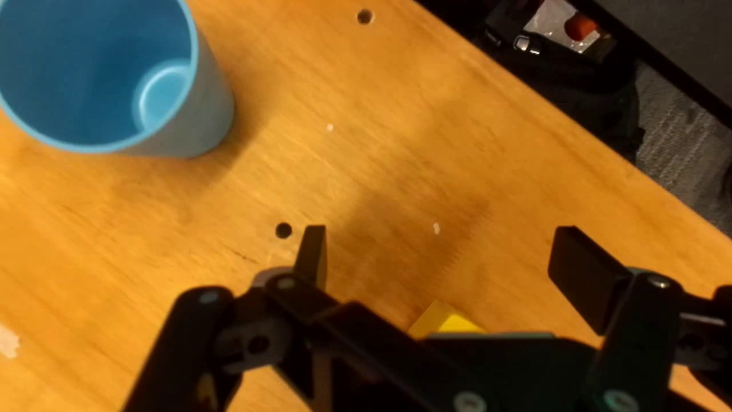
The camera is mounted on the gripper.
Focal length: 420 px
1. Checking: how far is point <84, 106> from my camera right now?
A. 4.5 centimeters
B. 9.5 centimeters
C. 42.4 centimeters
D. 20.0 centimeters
D.
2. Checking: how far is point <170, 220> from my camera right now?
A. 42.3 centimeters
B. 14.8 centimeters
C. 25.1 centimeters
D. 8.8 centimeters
C.
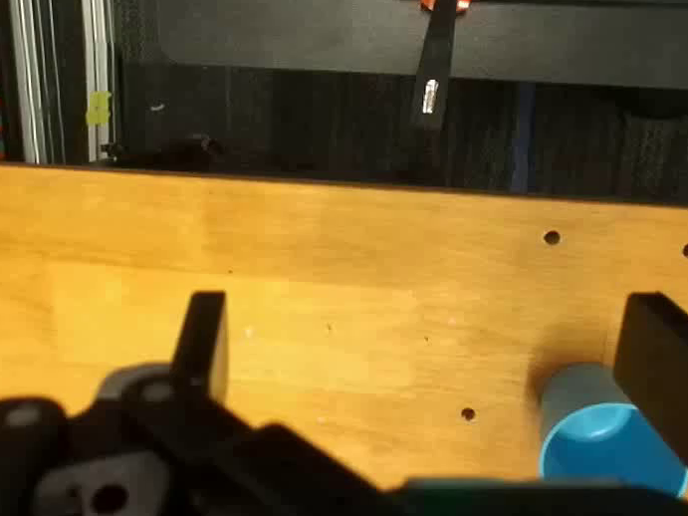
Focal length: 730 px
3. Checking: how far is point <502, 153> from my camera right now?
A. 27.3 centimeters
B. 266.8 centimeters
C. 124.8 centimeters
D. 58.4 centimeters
C.
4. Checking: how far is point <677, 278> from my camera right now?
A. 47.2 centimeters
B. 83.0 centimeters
A.
